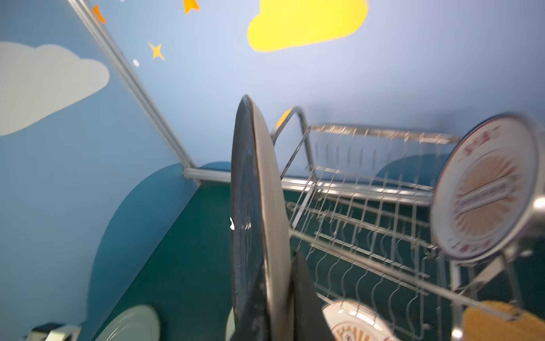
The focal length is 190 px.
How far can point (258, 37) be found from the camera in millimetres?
445

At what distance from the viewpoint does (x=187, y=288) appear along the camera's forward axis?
1.988ft

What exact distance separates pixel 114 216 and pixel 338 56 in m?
0.824

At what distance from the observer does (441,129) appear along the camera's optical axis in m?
0.446

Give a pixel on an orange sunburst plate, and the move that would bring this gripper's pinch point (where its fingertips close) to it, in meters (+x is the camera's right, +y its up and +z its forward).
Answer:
[486, 189], offset (0.260, 0.012, 0.139)

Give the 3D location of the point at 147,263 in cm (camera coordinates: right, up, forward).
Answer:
(-47.1, -37.5, 71.0)

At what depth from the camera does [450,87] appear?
0.388 metres

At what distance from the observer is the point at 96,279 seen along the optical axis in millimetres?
611

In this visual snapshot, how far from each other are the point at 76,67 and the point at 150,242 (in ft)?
1.950

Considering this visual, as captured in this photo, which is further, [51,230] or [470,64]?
[51,230]

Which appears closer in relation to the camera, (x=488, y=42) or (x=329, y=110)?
(x=488, y=42)

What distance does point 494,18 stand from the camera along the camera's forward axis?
1.012 feet

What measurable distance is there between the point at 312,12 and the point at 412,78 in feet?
0.798

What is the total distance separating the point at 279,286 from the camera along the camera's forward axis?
0.072m

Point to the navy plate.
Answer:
(250, 207)

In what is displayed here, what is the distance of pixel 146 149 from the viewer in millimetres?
747

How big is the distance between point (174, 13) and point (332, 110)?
18.17 inches

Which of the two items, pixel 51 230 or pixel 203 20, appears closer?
pixel 203 20

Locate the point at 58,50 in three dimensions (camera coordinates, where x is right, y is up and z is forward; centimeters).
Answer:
(-59.9, 27.1, 52.8)
